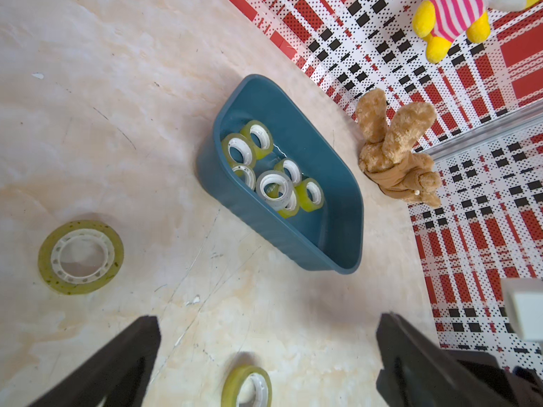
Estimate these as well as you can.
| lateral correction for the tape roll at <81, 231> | Left. |
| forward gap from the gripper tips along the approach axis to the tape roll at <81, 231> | 7.7 centimeters. |
